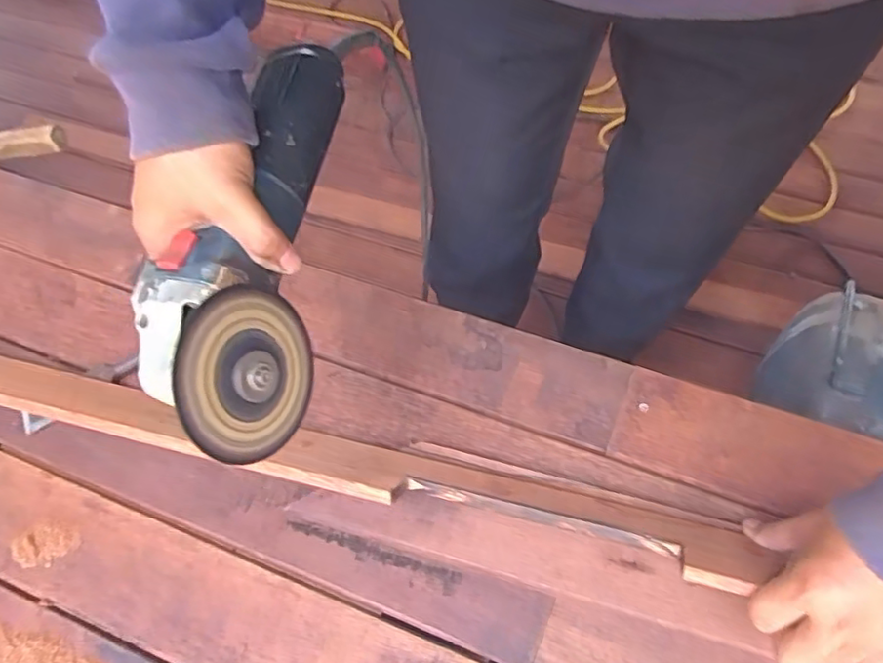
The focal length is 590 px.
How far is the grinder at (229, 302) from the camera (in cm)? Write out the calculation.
Edges: (280, 48), (232, 466)
Real span ≈ 26.7 cm
Span in the image = sqrt((280 - 232)^2 + (466 - 48)^2) = 421 px
Distance from the camera = focal length * real span / span in the image = 590 * 26.7 / 421 = 37.4 cm
